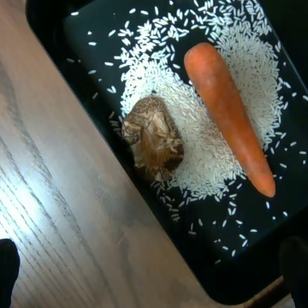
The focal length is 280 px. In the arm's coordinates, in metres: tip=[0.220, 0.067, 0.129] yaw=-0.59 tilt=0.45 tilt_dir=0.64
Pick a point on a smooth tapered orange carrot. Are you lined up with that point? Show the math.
Smooth tapered orange carrot: pixel (229, 116)
Where the gripper would land: (122, 188)
Error right in the picture ~ 0.082 m
Error up in the picture ~ 0.060 m
Picture right, in the arm's axes = (cos(yaw), sin(yaw)) = (cos(-0.59), sin(-0.59)) = (0.831, -0.556)
Picture up, in the arm's axes = (-sin(yaw), cos(yaw)) = (0.556, 0.831)
Move = error right * picture right + error up * picture up = 0.082 * (0.831, -0.556) + 0.060 * (0.556, 0.831) = (0.102, 0.004) m
Target = tip + move = (0.220, 0.067) + (0.102, 0.004) = (0.322, 0.071) m
Length of the move = sqrt(0.102**2 + 0.004**2) = 0.102 m
Lined up (within 0.02 m)? 0.102 >= 0.02, so no
